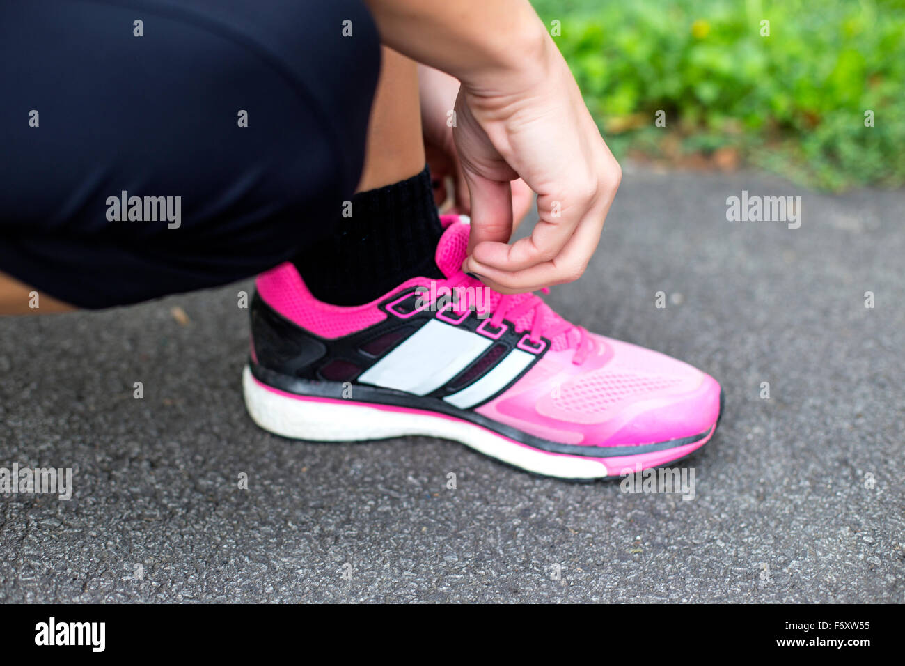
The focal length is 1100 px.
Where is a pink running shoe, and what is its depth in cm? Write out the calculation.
Position in the image: (468, 375)
Edges: (254, 339), (718, 415)
Size in the image = √((718 - 254)² + (415 - 339)²) = 470 px
Real size ≈ 26.0 cm
Distance = focal length · real size / size in the image = 1100 · 26.0 / 470 = 60.9 cm
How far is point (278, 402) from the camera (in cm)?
62.7
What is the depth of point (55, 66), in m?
0.417
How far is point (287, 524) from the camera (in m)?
0.576
